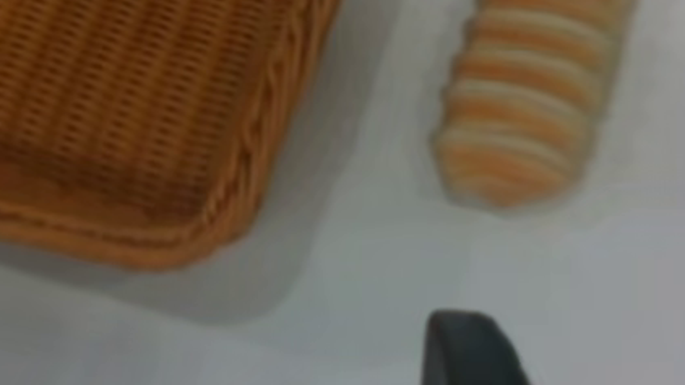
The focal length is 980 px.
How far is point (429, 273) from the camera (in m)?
0.424
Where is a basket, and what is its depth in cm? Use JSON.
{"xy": [23, 10], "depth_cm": 52.1}
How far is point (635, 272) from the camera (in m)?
0.403
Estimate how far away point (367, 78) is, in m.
0.468
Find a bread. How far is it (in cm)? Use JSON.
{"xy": [533, 70], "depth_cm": 40.4}
